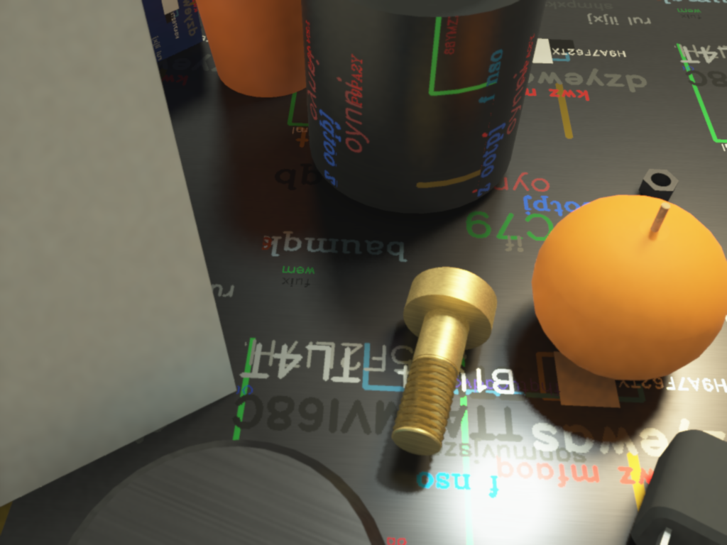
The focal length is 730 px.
the bolt at 439,353 distance from lens - 23.2 cm.
the nut at 660,180 distance to camera - 31.1 cm.
the spot at 157,158 z distance from camera - 16.4 cm.
